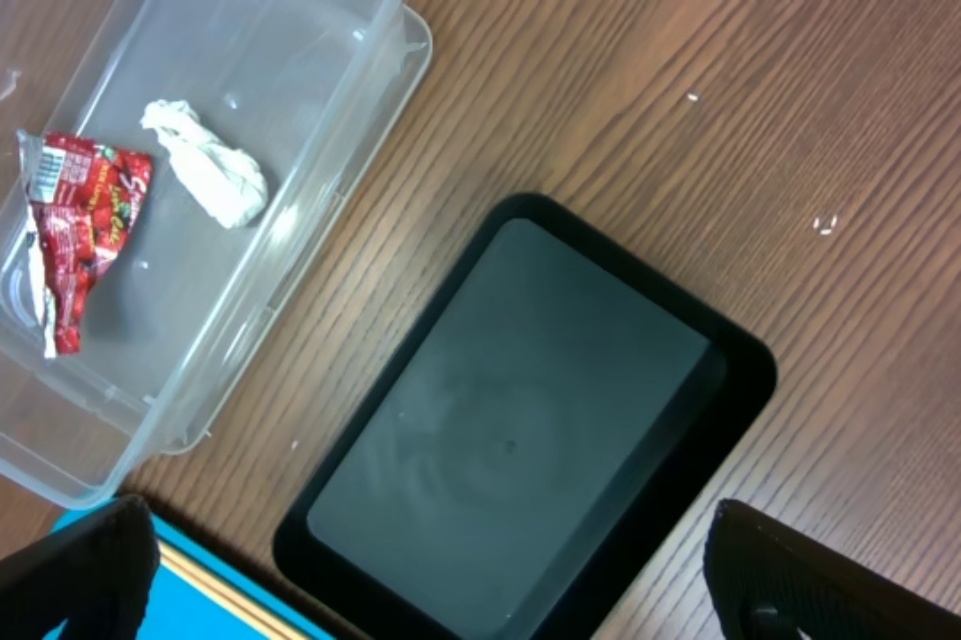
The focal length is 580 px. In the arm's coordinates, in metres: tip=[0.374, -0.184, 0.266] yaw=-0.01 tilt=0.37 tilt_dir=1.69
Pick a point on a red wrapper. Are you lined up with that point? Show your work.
Red wrapper: pixel (86, 178)
Going straight down, the gripper lands at: (450, 345)
Gap right in the image ≈ -0.221 m
Gap up in the image ≈ 0.101 m
Image right, in the arm's axes = (cos(yaw), sin(yaw)) = (cos(-0.01), sin(-0.01)) = (1.000, -0.010)
Image up, in the arm's axes = (-sin(yaw), cos(yaw)) = (0.010, 1.000)
Move = gap right × image right + gap up × image up = -0.221 × (1.000, -0.010) + 0.101 × (0.010, 1.000) = (-0.220, 0.103) m
Goal = tip + move = (0.374, -0.184) + (-0.220, 0.103) = (0.154, -0.081) m
Length of the move = √((-0.220)² + 0.103²) = 0.243 m
Lined up (within 0.02 m)? 0.243 ≥ 0.02, so no
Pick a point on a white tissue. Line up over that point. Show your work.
White tissue: pixel (216, 169)
Going straight down, the gripper lands at: (450, 345)
Gap right in the image ≈ -0.134 m
Gap up in the image ≈ 0.104 m
Image right, in the arm's axes = (cos(yaw), sin(yaw)) = (cos(-0.01), sin(-0.01)) = (1.000, -0.010)
Image up, in the arm's axes = (-sin(yaw), cos(yaw)) = (0.010, 1.000)
Move = gap right × image right + gap up × image up = -0.134 × (1.000, -0.010) + 0.104 × (0.010, 1.000) = (-0.133, 0.105) m
Goal = tip + move = (0.374, -0.184) + (-0.133, 0.105) = (0.241, -0.079) m
Length of the move = √((-0.133)² + 0.105²) = 0.169 m
Lined up before the move (within 0.02 m)? 0.169 ≥ 0.02, so no
